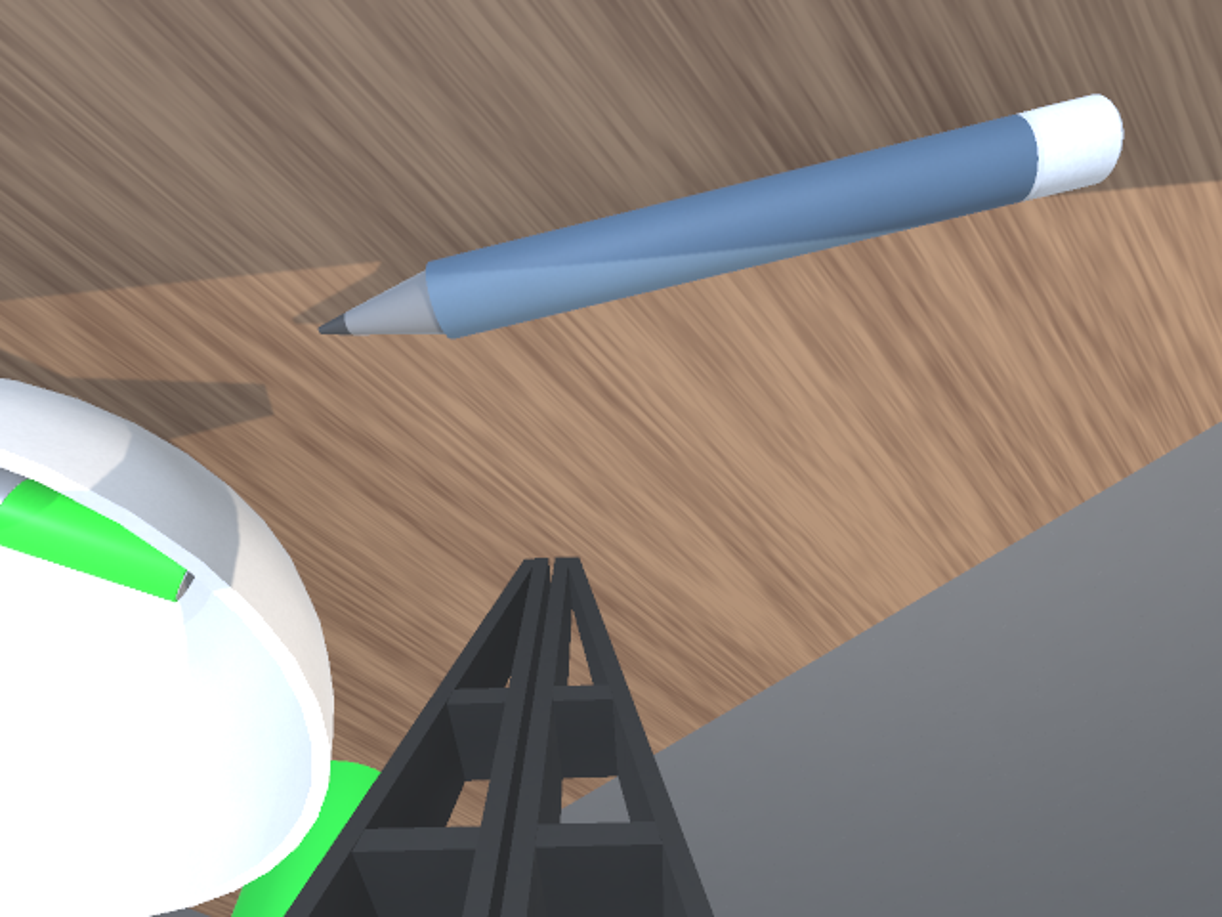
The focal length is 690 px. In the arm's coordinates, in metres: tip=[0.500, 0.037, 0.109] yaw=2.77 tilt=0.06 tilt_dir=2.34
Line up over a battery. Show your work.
Battery: at (83, 539)
Where the gripper would land: (560, 365)
Gap right in the image ≈ -0.096 m
Gap up in the image ≈ -0.023 m
Image right, in the arm's axes = (cos(yaw), sin(yaw)) = (cos(2.77), sin(2.77)) = (-0.932, 0.363)
Image up, in the arm's axes = (-sin(yaw), cos(yaw)) = (-0.363, -0.932)
Move = gap right × image right + gap up × image up = -0.096 × (-0.932, 0.363) + (-0.023) × (-0.363, -0.932) = (0.098, -0.013) m
New position = tip + move = (0.500, 0.037) + (0.098, -0.013) = (0.598, 0.024) m
Length of the move = √(0.098² + (-0.013)²) = 0.099 m
Lined up before moving (within 0.02 m)? 0.099 ≥ 0.02, so no
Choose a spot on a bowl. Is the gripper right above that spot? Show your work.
Bowl: at (149, 690)
Where the gripper would land: (560, 365)
Gap right in the image ≈ -0.110 m
Gap up in the image ≈ -0.077 m
Image right, in the arm's axes = (cos(yaw), sin(yaw)) = (cos(2.77), sin(2.77)) = (-0.932, 0.363)
Image up, in the arm's axes = (-sin(yaw), cos(yaw)) = (-0.363, -0.932)
Move = gap right × image right + gap up × image up = -0.110 × (-0.932, 0.363) + (-0.077) × (-0.363, -0.932) = (0.130, 0.032) m
New position = tip + move = (0.500, 0.037) + (0.130, 0.032) = (0.630, 0.069) m
Length of the move = √(0.130² + 0.032²) = 0.134 m
Lined up (within 0.02 m)? 0.134 ≥ 0.02, so no
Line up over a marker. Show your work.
Marker: at (753, 222)
Where the gripper would land: (560, 365)
Gap right in the image ≈ 0.036 m
Gap up in the image ≈ 0.030 m
Image right, in the arm's axes = (cos(yaw), sin(yaw)) = (cos(2.77), sin(2.77)) = (-0.932, 0.363)
Image up, in the arm's axes = (-sin(yaw), cos(yaw)) = (-0.363, -0.932)
Move = gap right × image right + gap up × image up = 0.036 × (-0.932, 0.363) + 0.030 × (-0.363, -0.932) = (-0.044, -0.015) m
New position = tip + move = (0.500, 0.037) + (-0.044, -0.015) = (0.456, 0.022) m
Length of the move = √((-0.044)² + (-0.015)²) = 0.046 m
Lined up before moving (within 0.02 m)? 0.046 ≥ 0.02, so no
